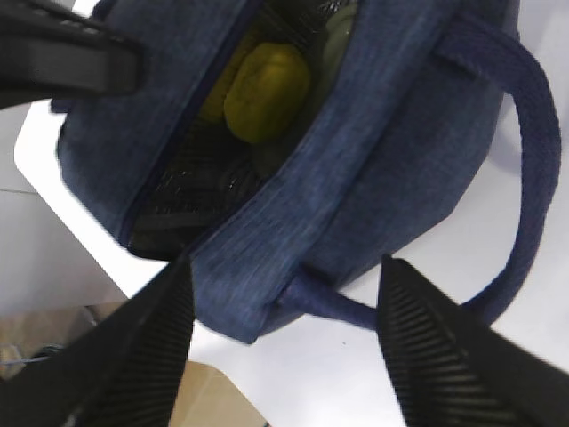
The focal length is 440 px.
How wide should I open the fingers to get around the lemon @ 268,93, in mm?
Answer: 47
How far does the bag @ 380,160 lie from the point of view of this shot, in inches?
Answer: 6.7
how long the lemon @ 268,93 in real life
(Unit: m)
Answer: 0.068
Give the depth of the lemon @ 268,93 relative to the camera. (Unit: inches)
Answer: 10.9
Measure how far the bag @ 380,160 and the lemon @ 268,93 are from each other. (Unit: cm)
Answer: 12.6
